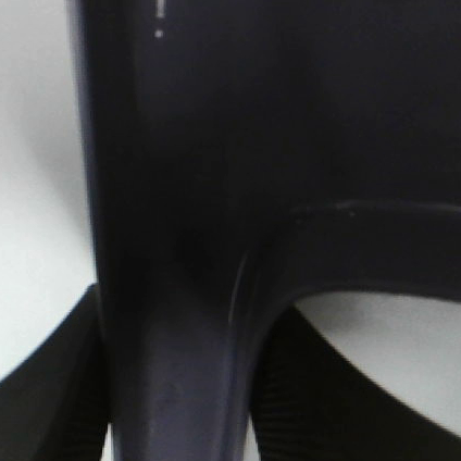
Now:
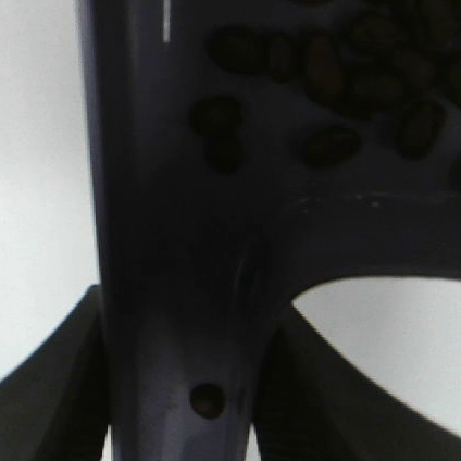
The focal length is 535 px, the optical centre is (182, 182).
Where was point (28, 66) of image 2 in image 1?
out of view
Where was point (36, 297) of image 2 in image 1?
hidden
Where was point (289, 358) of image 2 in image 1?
on the gripper
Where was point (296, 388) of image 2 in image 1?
on the gripper
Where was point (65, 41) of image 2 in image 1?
out of view
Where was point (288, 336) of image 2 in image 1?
on the gripper
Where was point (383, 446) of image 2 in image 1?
on the gripper
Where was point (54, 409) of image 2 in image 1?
on the gripper
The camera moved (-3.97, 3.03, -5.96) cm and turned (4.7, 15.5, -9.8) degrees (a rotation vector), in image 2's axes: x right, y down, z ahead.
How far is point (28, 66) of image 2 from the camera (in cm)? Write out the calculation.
Match in image 1: out of view, so can't triangulate
Depth: about 17.4 cm
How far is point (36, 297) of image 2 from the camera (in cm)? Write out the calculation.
Match in image 1: hidden, so can't triangulate
Depth: about 21.2 cm
